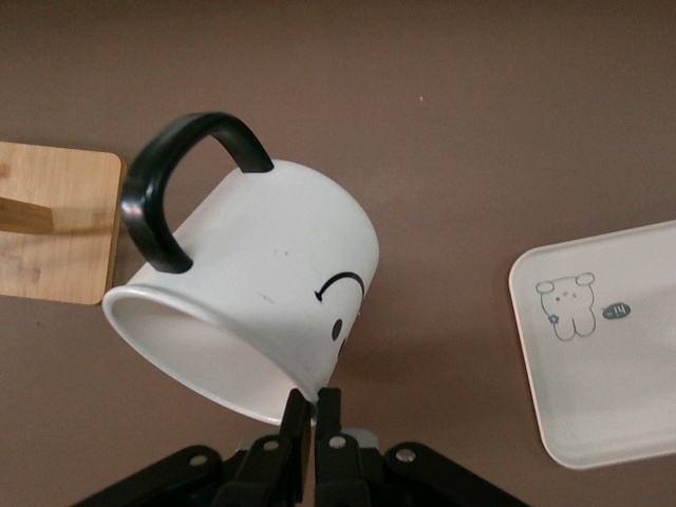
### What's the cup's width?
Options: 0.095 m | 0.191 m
0.095 m

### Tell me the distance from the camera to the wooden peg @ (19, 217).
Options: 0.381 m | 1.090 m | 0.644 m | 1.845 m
0.381 m

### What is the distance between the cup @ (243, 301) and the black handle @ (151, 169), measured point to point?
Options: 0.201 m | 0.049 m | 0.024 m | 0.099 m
0.049 m

